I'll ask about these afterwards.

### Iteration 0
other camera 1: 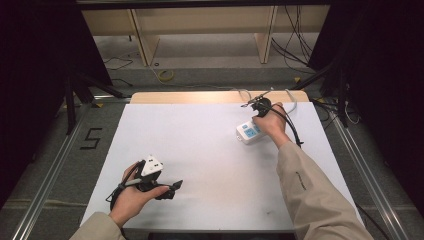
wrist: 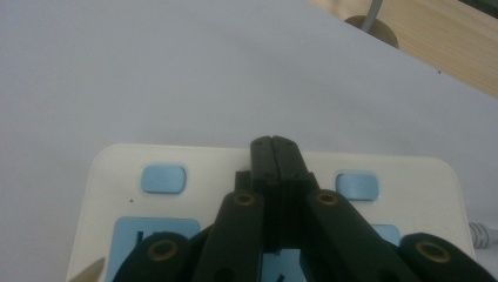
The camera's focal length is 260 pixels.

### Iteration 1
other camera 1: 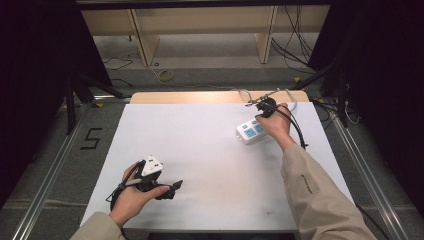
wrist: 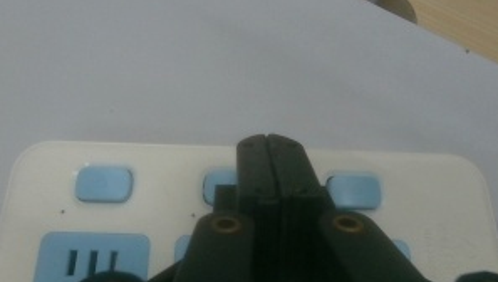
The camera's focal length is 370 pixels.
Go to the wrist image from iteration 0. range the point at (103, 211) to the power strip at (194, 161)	4.1 cm.
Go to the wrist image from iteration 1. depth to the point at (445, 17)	22.7 cm.
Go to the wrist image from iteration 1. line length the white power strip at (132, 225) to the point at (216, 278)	6.6 cm.
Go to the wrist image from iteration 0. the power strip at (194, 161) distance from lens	11.1 cm.
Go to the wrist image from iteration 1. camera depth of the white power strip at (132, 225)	11.5 cm.
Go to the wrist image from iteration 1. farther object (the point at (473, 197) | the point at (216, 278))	The point at (473, 197).
